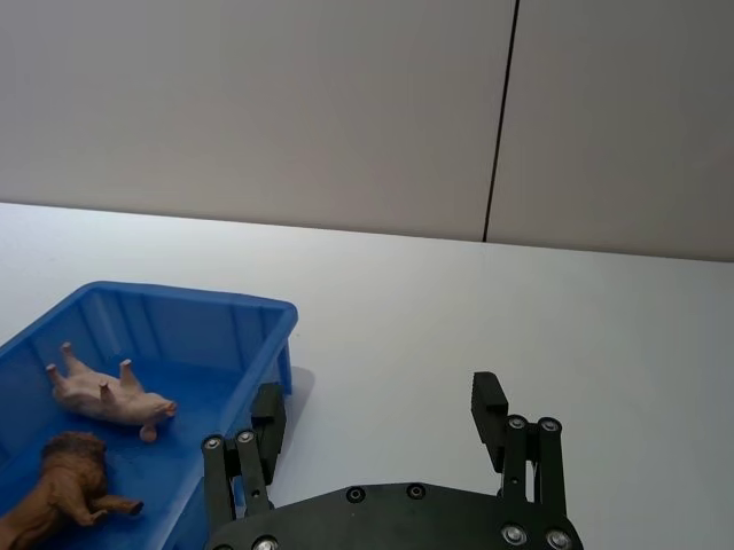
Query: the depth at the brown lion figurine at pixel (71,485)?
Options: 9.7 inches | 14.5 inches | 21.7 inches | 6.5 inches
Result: 9.7 inches
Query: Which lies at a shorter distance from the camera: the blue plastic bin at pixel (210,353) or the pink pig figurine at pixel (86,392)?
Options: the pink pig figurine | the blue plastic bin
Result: the pink pig figurine
